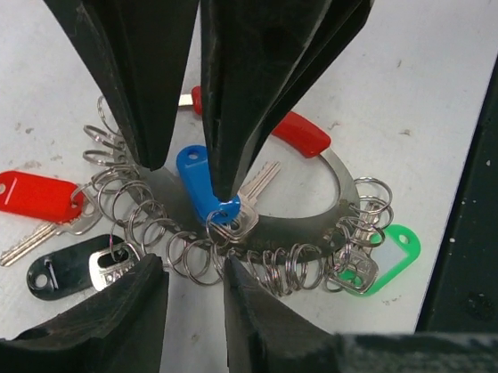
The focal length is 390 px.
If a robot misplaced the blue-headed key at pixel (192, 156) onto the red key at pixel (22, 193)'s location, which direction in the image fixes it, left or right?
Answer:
Right
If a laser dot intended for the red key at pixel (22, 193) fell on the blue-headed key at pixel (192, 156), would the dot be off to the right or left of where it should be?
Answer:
Right
